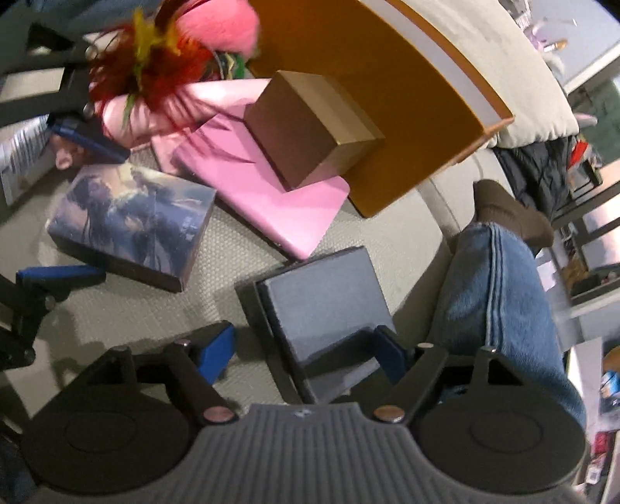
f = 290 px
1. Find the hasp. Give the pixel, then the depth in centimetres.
Hasp not found
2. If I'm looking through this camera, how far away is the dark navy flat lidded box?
14.0 cm
